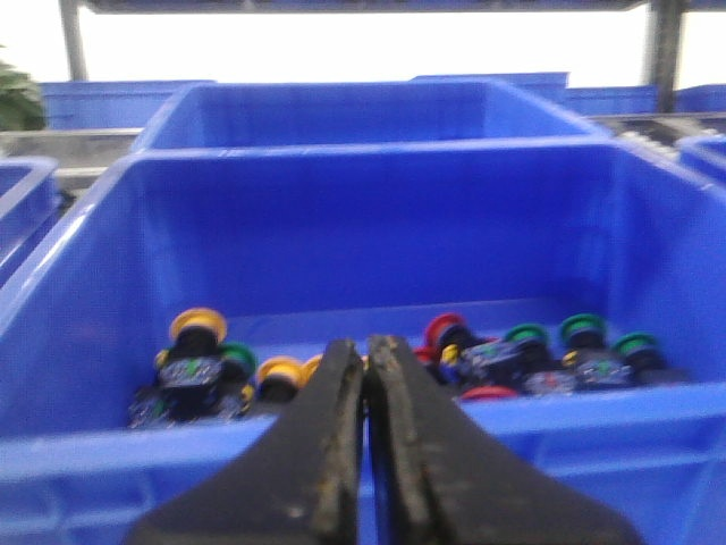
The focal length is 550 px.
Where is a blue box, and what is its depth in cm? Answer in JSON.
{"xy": [303, 114], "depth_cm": 76.6}
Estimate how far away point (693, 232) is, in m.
0.399
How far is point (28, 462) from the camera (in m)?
0.170
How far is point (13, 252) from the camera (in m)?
0.349
